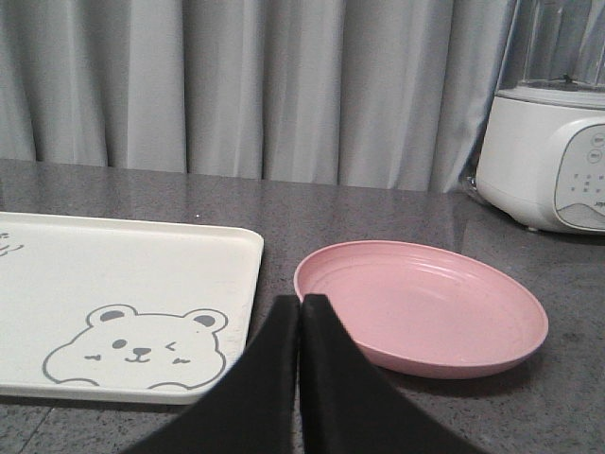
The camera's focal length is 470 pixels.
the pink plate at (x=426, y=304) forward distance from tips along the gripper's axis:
0.25 metres
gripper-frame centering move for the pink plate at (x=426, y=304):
0.11 metres right; 0.15 metres down
